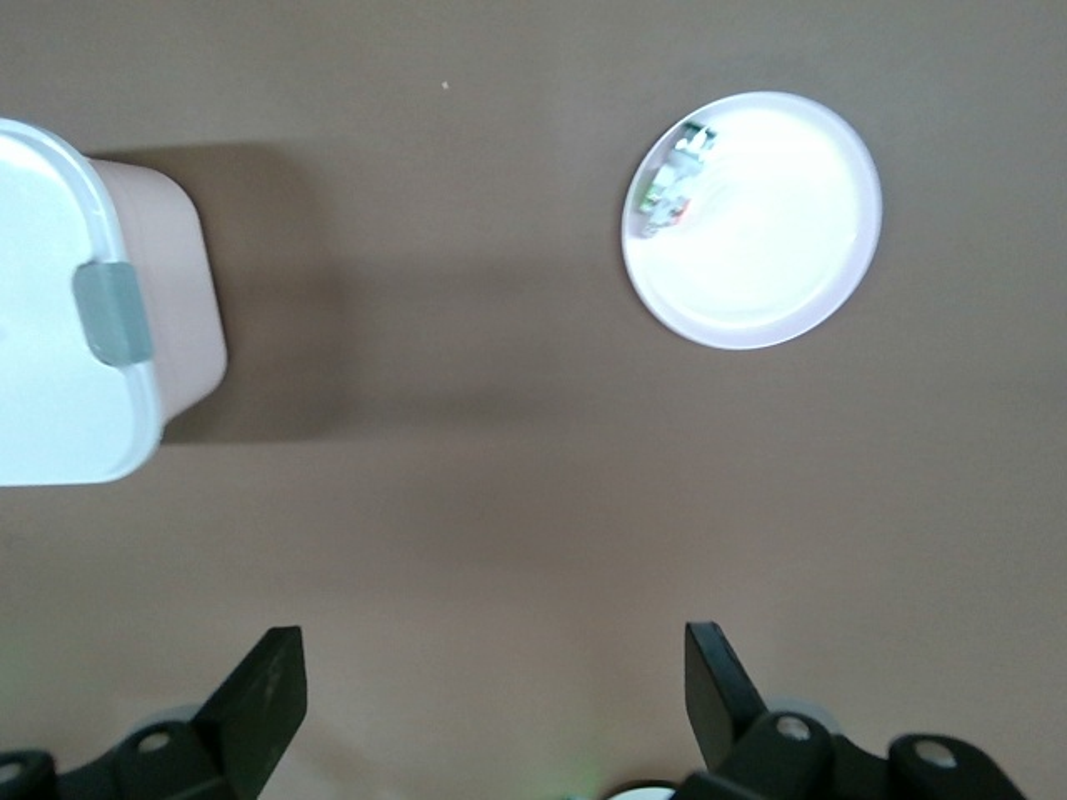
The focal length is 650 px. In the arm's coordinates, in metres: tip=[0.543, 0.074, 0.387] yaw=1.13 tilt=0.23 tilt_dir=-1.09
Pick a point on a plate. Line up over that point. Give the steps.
Plate: pixel (754, 200)
Going straight down, the gripper lands at: (584, 338)
Offset right in the picture ≈ 0.128 m
Offset up in the picture ≈ 0.109 m
Picture right, in the arm's axes = (cos(yaw), sin(yaw)) = (cos(1.13), sin(1.13)) = (0.427, 0.904)
Picture up, in the arm's axes = (-sin(yaw), cos(yaw)) = (-0.904, 0.427)
Move = offset right · picture right + offset up · picture up = 0.128 · (0.427, 0.904) + 0.109 · (-0.904, 0.427) = (-0.044, 0.162) m
Goal = tip + move = (0.543, 0.074) + (-0.044, 0.162) = (0.499, 0.236) m
Distance to move = √((-0.044)² + 0.162²) = 0.168 m
Lined up before the move (within 0.02 m)? 0.168 ≥ 0.02, so no
